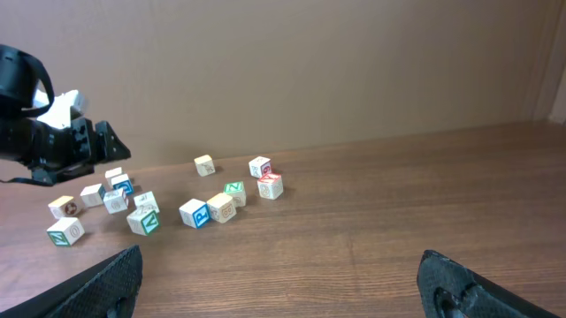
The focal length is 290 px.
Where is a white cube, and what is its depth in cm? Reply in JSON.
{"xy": [65, 230], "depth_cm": 42.0}
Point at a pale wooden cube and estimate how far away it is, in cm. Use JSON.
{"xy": [195, 215], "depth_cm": 42.1}
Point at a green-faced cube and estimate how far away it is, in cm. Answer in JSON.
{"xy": [234, 189], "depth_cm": 45.6}
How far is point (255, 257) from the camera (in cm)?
35.7
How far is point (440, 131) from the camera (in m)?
0.62
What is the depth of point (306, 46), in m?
0.55
